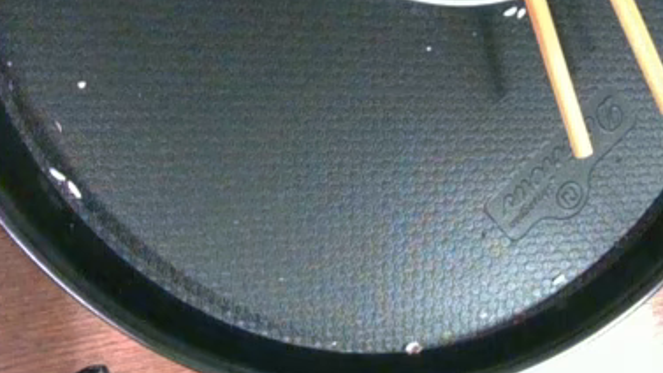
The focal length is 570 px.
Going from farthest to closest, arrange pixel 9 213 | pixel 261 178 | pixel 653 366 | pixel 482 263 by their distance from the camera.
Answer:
1. pixel 653 366
2. pixel 482 263
3. pixel 261 178
4. pixel 9 213

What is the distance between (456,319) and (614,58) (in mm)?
143

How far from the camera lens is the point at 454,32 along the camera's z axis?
9.40 inches

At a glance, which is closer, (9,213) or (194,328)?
(9,213)

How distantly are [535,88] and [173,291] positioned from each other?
0.179 m

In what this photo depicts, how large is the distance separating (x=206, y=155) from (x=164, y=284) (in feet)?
0.184

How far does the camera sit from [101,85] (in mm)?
224

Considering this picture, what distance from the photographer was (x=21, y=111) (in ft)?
0.729

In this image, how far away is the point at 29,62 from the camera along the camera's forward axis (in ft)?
0.719

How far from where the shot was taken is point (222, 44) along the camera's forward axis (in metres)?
0.227

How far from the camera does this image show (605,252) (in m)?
0.271

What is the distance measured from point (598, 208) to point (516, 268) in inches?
2.00

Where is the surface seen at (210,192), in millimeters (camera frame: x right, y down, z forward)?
(-48, 3, 238)

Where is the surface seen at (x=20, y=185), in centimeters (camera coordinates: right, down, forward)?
(-11.0, 0.0, 21.8)

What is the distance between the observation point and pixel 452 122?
0.809 feet

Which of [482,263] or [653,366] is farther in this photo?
[653,366]

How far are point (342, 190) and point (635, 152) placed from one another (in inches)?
5.72

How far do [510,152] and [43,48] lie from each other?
0.191m

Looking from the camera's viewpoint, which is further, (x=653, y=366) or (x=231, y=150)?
(x=653, y=366)

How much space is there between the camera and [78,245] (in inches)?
8.97

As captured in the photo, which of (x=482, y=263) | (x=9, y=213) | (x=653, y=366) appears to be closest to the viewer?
(x=9, y=213)

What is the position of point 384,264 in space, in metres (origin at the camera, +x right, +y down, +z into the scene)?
(0.024, 0.035, 0.256)

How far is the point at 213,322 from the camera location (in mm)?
247
